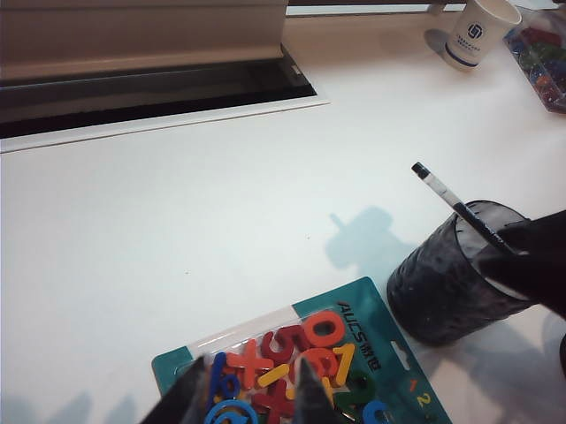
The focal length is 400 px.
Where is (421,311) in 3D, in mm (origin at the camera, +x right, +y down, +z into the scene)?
(97, 73, 298)

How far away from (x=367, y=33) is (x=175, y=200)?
39.3cm

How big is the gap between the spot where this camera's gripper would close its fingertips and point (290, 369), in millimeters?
187

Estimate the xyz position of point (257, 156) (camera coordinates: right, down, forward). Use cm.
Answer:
(-3.1, -5.3, 37.9)

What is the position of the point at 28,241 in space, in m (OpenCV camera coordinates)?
(-0.180, 0.020, 0.277)

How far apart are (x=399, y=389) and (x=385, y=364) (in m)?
0.019

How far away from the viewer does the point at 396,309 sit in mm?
322

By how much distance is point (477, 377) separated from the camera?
31.7 cm

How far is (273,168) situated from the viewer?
0.377 m

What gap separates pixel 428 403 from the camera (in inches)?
11.54

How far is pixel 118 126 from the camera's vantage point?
0.352 metres

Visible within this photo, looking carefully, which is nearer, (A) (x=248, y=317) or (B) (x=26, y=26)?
(A) (x=248, y=317)

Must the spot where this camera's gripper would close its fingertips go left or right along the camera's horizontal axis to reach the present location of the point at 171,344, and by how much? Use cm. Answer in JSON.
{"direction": "left", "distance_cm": 7.0}

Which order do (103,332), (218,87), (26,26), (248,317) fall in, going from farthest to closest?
(218,87)
(26,26)
(248,317)
(103,332)

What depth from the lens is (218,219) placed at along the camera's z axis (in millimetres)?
329

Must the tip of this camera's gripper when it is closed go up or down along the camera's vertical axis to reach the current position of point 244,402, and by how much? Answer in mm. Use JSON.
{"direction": "down", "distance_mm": 79}

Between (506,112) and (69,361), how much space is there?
57.3 cm

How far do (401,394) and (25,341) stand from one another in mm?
250

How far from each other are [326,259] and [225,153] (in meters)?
0.135

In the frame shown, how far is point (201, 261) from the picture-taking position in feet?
1.001

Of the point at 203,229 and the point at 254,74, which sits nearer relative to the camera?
the point at 203,229

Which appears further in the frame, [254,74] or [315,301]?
[254,74]

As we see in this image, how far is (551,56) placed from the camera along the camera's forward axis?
602 millimetres

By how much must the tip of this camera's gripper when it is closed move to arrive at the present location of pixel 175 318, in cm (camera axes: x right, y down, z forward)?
(-7.0, 3.5, 18.2)

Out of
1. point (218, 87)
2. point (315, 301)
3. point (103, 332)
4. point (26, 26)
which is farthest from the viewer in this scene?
point (218, 87)

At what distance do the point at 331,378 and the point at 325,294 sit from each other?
0.064 m

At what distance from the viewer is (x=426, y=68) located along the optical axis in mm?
556
